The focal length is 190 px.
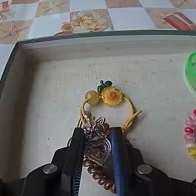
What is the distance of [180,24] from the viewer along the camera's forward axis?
0.266 m

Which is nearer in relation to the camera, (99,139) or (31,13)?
(99,139)

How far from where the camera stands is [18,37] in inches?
10.00

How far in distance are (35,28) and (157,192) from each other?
274 millimetres

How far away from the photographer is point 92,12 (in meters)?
0.285

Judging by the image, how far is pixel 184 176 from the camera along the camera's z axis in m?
0.136

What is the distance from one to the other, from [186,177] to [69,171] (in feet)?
0.351

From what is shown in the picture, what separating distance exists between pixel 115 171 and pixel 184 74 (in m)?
0.159

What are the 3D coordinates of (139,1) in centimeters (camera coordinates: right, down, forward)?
(7.8, -17.7, 30.7)

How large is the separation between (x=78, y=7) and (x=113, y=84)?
0.182 meters

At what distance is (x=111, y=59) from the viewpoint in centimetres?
21.6

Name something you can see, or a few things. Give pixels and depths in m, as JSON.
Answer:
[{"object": "heart pendant", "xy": [97, 148], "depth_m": 0.141}]

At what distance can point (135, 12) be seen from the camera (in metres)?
0.283

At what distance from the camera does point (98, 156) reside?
0.137 m

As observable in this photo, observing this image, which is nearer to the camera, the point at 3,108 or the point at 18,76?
the point at 3,108

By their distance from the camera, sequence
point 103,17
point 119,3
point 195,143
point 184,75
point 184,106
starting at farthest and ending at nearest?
point 119,3 → point 103,17 → point 184,75 → point 184,106 → point 195,143

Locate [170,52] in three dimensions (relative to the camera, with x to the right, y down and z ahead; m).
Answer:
(0.090, -0.056, 0.217)

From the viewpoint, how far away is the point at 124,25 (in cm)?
26.1
